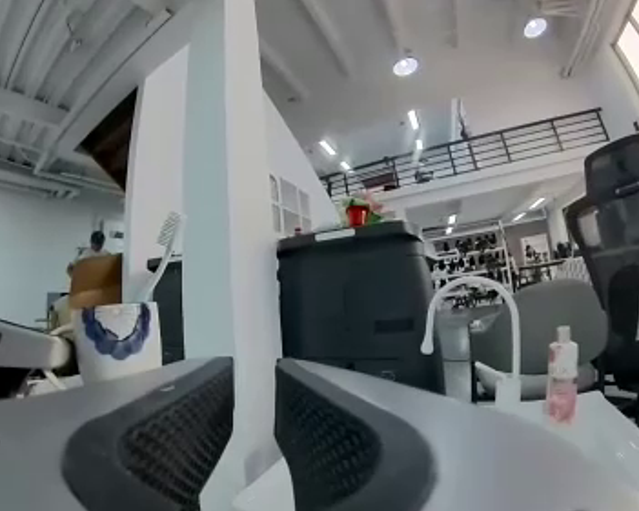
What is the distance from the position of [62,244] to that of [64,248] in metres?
0.059

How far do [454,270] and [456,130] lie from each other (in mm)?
3052

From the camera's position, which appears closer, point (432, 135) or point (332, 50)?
point (332, 50)

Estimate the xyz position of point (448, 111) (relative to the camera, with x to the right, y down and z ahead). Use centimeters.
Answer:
(291.3, -299.6, 540.2)

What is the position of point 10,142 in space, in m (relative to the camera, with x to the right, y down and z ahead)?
(-3.469, -1.216, 1.740)

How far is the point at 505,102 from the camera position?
15.960 feet

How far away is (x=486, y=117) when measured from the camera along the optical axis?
504.2 centimetres

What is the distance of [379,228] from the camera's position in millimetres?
847

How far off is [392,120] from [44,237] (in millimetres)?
6800

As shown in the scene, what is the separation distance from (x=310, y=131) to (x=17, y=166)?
5.717 m

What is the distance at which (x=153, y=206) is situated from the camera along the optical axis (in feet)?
4.782

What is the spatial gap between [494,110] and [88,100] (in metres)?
6.758

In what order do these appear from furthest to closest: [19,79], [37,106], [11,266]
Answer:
[11,266] → [37,106] → [19,79]

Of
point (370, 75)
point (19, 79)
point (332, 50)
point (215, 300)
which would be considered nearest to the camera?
point (215, 300)

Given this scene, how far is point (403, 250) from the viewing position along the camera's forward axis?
889 mm

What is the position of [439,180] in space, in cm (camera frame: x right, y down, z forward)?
(249.0, -146.1, 544.7)

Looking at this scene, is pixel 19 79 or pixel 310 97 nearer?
pixel 19 79

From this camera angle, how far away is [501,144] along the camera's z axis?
198.36 inches

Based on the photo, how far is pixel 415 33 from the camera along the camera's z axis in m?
4.158

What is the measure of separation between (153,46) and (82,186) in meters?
2.585

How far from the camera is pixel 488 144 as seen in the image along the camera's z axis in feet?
16.658

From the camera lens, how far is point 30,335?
0.130 metres

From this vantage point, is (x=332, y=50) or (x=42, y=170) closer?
(x=42, y=170)
